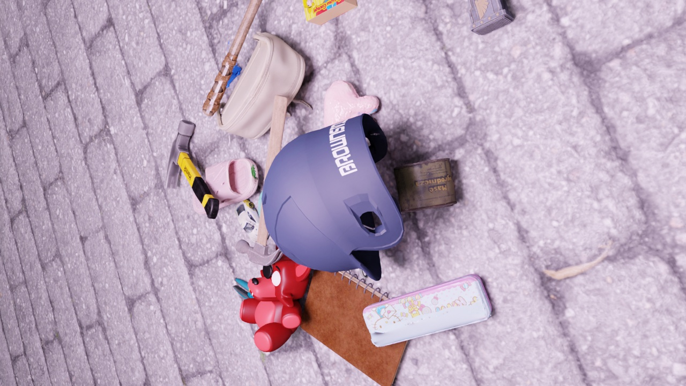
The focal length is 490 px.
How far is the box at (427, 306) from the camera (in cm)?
81.5
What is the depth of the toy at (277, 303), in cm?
98.6
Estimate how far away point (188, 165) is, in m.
1.078
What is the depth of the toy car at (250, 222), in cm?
107.4
